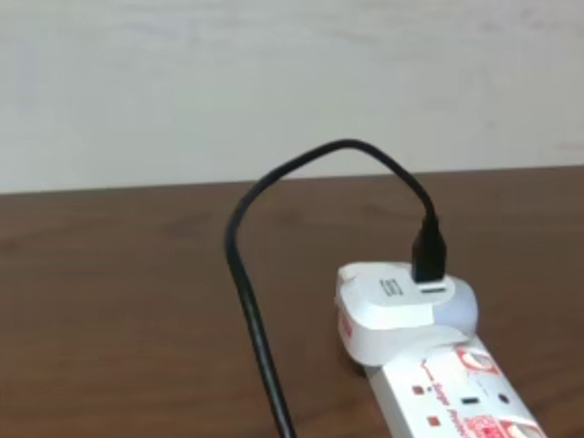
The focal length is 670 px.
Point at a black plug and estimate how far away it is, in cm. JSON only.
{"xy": [431, 246], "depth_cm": 34.8}
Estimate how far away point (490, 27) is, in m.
0.556
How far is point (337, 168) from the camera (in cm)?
61.7
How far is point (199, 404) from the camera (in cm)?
36.0
